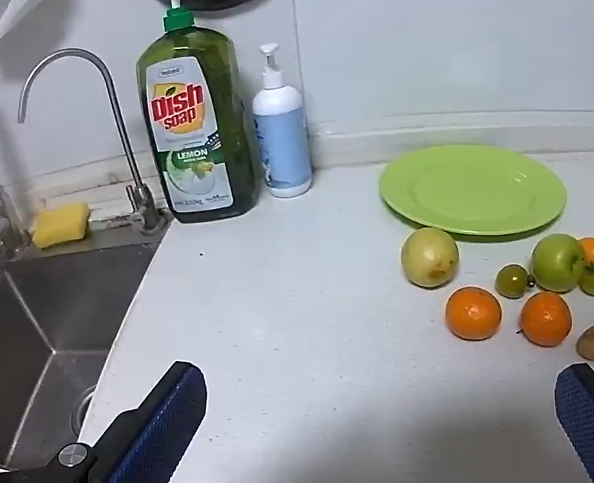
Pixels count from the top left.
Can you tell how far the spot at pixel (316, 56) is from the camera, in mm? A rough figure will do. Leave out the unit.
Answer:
508
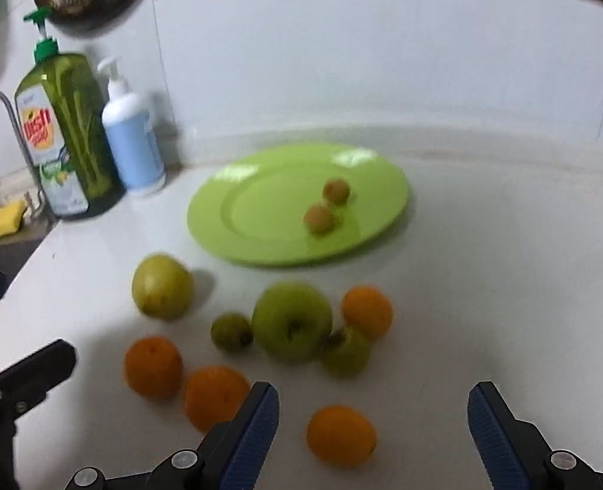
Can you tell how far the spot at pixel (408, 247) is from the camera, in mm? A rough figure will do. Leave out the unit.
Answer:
300
